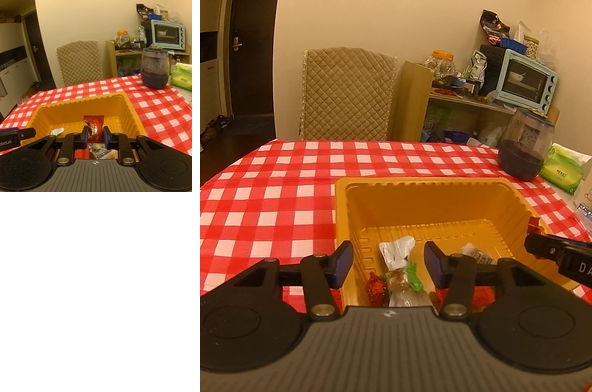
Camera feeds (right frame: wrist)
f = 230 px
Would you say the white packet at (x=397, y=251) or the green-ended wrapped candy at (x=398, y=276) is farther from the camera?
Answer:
the white packet
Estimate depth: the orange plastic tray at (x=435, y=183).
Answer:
11.9 inches
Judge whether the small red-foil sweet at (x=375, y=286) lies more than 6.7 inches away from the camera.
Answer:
yes
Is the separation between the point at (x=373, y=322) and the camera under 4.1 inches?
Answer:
yes
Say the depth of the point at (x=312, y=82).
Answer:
33.6 inches
